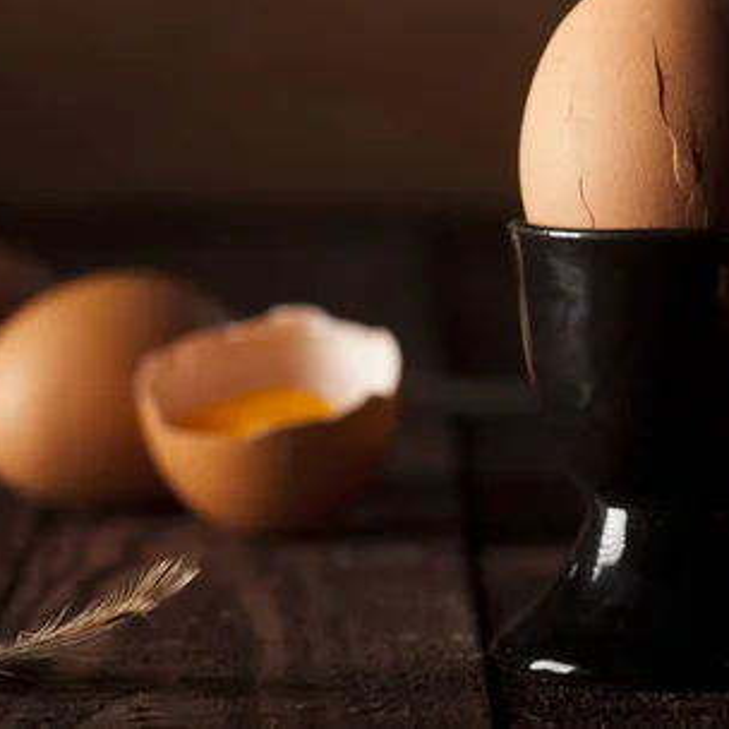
The black egg cup or the egg yolk: which one is farther away from the camera? Answer in a sentence. -> The egg yolk is more distant.
Please estimate how far the broken eggshell half at column 284, row 452 lies from the black egg cup at column 667, row 447. Measure in mm. Answer in a sentence. -> I get 90 millimetres.
Calculate the distance from the egg yolk at column 260, row 411 to the spot at column 135, row 408. Measure in mm. Tell me briefly. -> Around 22 millimetres, point to point.
